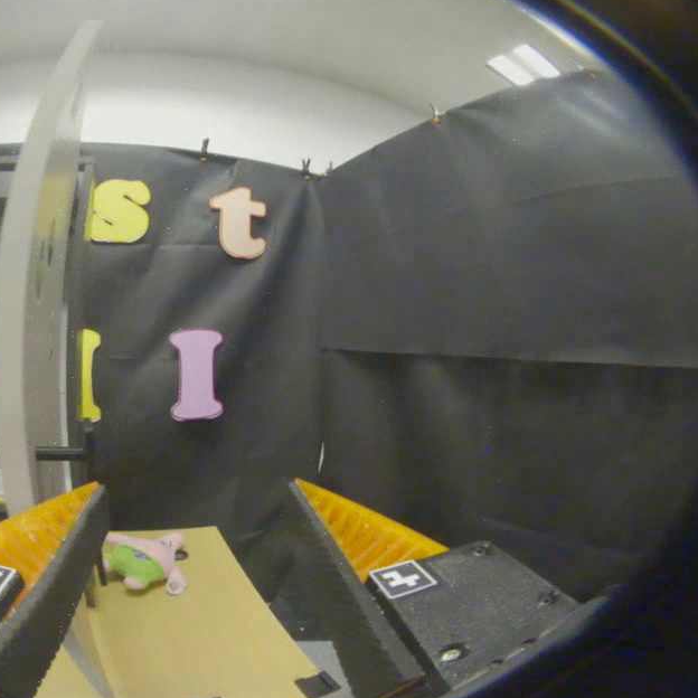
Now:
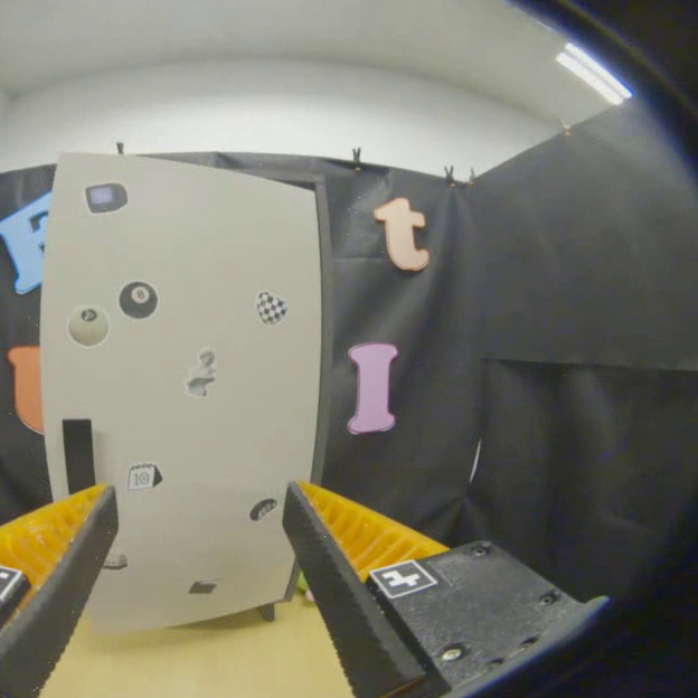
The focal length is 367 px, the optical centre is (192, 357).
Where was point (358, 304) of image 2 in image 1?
[183, 290]
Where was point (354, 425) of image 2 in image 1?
[177, 412]
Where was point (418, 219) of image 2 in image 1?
[258, 209]
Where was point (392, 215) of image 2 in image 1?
[229, 204]
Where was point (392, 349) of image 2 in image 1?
[216, 336]
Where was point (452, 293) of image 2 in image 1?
[291, 282]
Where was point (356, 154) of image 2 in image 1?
[204, 145]
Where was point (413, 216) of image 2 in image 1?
[253, 205]
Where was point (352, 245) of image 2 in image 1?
[182, 232]
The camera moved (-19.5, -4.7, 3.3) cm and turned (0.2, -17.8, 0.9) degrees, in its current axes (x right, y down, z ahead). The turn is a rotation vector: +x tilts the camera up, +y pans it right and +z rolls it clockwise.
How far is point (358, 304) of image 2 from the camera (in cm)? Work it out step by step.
In image 1: (183, 290)
Lens distortion: too large to triangulate
Depth: about 96.7 cm
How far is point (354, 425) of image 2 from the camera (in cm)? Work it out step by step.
In image 1: (177, 412)
Lens distortion: too large to triangulate
Depth: about 98.0 cm
